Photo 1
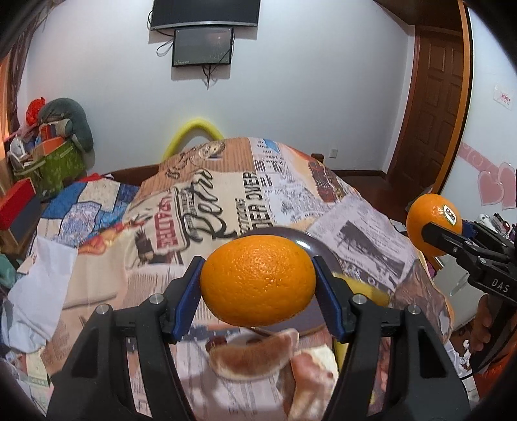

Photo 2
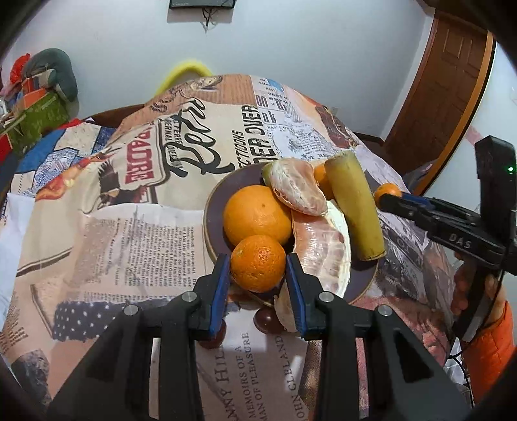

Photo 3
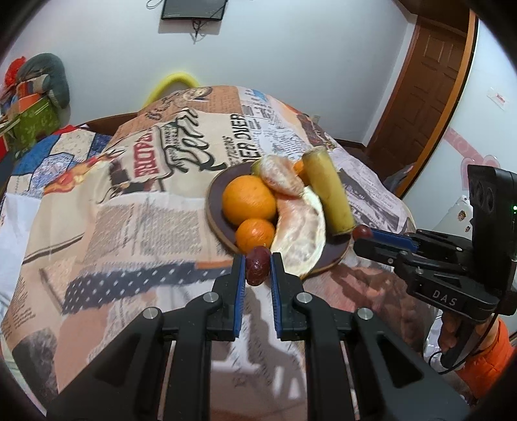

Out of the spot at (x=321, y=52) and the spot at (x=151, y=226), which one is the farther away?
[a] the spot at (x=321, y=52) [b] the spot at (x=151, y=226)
a
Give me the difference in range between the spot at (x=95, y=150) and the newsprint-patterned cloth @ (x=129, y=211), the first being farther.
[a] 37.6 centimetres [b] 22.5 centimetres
a
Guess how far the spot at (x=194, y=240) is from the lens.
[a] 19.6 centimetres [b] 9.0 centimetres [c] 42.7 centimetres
a
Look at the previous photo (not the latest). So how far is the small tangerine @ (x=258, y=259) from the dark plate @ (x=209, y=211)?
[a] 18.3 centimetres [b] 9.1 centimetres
b
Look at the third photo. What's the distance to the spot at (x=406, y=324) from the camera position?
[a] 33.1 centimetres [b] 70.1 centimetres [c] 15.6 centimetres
c
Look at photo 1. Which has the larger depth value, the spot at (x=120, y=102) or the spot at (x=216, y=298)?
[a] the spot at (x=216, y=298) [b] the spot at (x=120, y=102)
b
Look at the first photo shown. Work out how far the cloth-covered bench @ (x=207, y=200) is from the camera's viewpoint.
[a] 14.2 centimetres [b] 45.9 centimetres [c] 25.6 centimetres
b
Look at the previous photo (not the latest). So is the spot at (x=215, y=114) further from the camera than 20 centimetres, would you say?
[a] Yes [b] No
a
